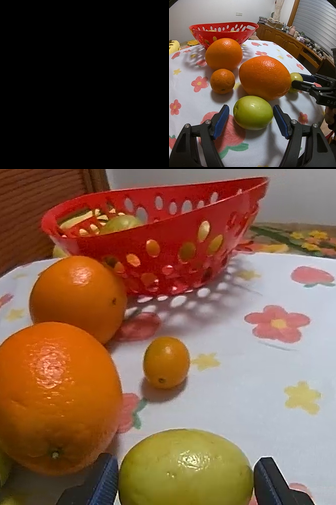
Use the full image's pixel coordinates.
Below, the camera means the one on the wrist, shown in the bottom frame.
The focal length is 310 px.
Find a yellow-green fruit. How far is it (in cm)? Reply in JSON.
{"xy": [185, 483], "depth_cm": 10.2}
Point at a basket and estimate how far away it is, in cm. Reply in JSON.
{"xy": [184, 248], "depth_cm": 23.2}
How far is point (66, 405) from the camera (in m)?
0.125
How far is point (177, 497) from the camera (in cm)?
10.1
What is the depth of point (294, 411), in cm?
17.7
